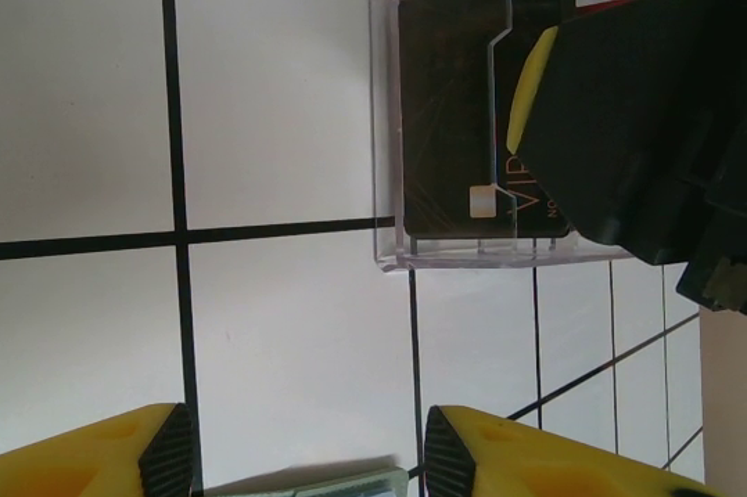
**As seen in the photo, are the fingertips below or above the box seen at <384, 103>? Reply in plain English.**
The fingertips appear below the box seen at <384, 103> in the photo.

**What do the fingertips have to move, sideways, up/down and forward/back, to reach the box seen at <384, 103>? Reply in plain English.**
Estimate: 0.03 metres to the right, 0.02 metres up and 0.14 metres forward.

